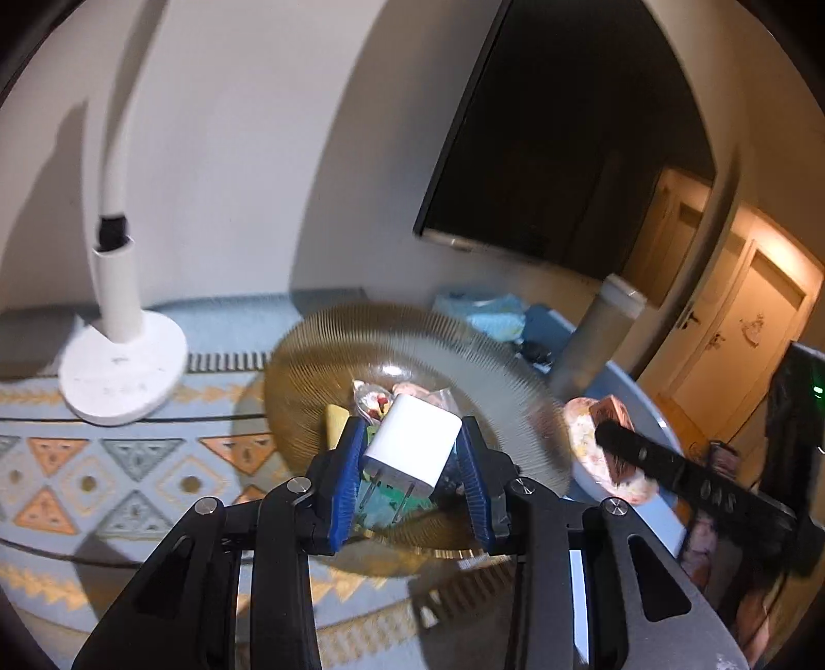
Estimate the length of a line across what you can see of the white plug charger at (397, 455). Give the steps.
Physical span ≈ 2.5 cm
Edge pixels: (371, 443), (440, 475)
Span in pixels = √((440 - 371)² + (475 - 443)²) = 76 px
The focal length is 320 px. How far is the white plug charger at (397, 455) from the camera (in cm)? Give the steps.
Distance from the camera = focal length × physical span / span in pixels = 320 × 2.5 / 76 = 10.5 cm
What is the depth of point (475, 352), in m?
0.365
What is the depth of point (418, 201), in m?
0.379
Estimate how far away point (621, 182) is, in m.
0.363
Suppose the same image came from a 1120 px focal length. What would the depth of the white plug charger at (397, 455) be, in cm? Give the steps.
Distance from the camera = focal length × physical span / span in pixels = 1120 × 2.5 / 76 = 36.8 cm
